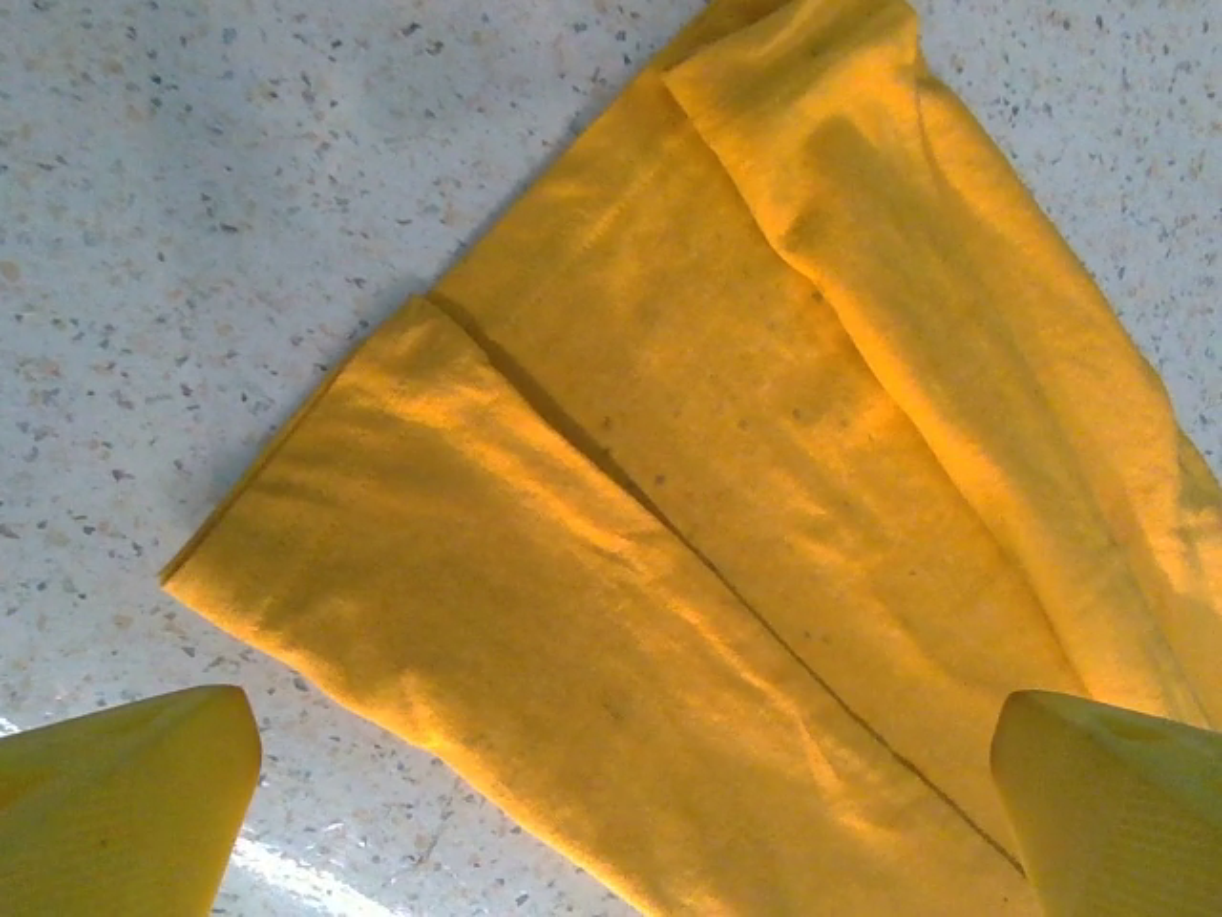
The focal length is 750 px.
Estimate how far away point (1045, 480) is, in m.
0.223
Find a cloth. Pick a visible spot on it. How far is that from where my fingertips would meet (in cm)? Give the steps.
Where the fingertips would meet: pixel (621, 730), depth ≈ 9.3 cm
Cloth: pixel (770, 457), depth ≈ 21.1 cm
Ahead = object depth - fingertip depth = 21.1 - 9.3 = 11.8 cm
Right of the fingertips ≈ 4.4 cm
Down from the fingertips ≈ -3.4 cm
Straight-line distance = √(ahead² + right² + down²) = √(11.8² + 4.4² + (-3.4)²) = 13.0 cm
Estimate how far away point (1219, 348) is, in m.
0.257
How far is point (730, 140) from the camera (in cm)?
18.8
